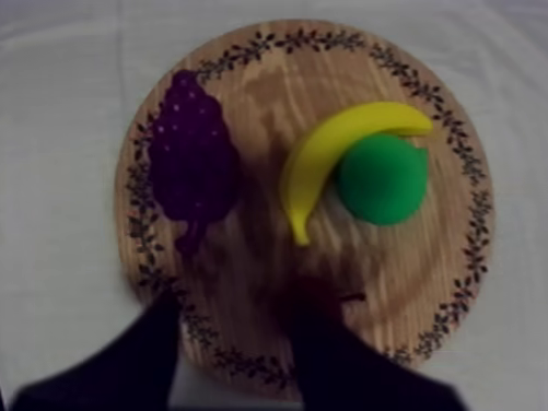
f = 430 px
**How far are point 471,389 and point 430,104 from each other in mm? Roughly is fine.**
245

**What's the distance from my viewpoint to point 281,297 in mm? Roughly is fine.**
306

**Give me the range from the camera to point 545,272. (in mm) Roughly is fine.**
330

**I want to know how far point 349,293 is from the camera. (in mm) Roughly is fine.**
311

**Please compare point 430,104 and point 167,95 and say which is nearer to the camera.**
point 167,95

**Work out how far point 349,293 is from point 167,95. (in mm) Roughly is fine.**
194

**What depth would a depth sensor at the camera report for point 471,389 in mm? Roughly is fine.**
312

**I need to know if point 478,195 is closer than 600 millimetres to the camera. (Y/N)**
Y.

